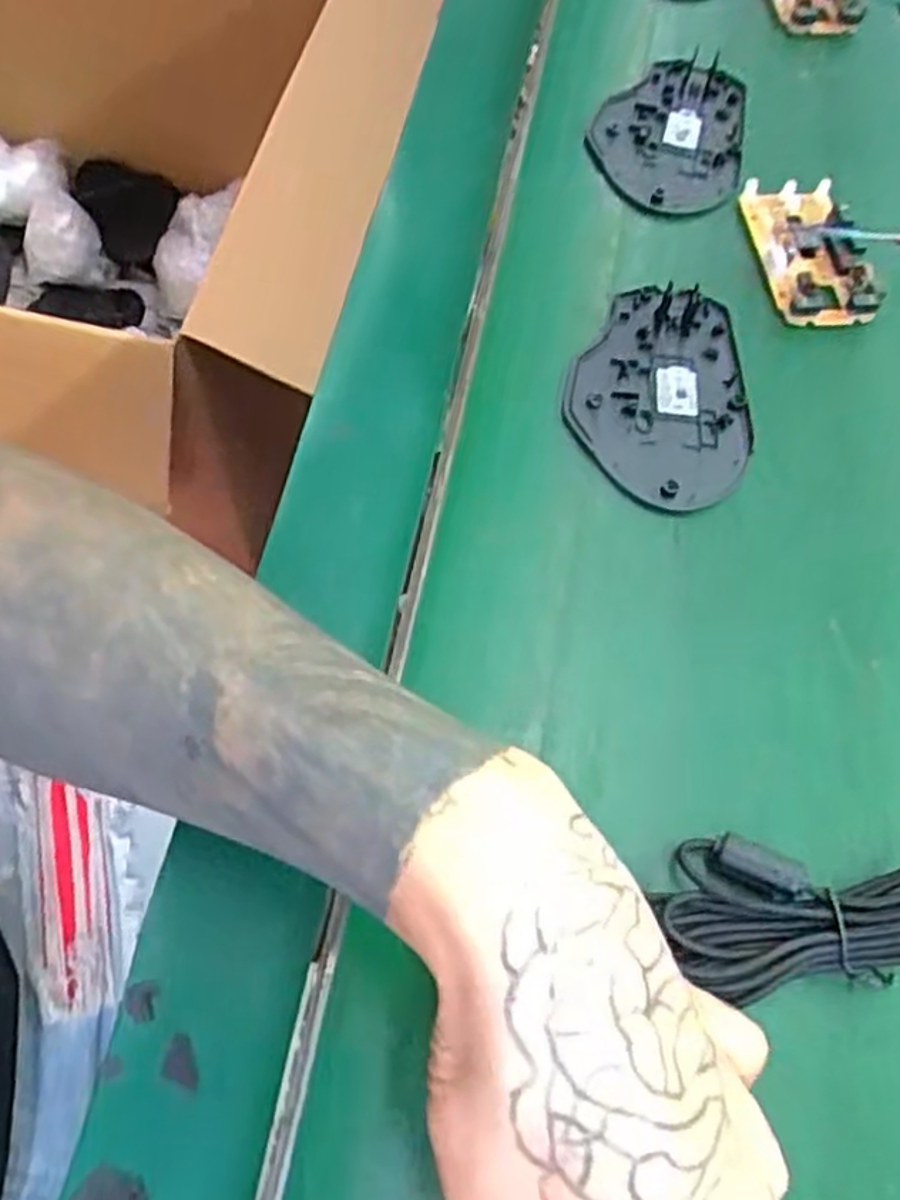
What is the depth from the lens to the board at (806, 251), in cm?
42.0
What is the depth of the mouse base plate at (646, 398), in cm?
38.0
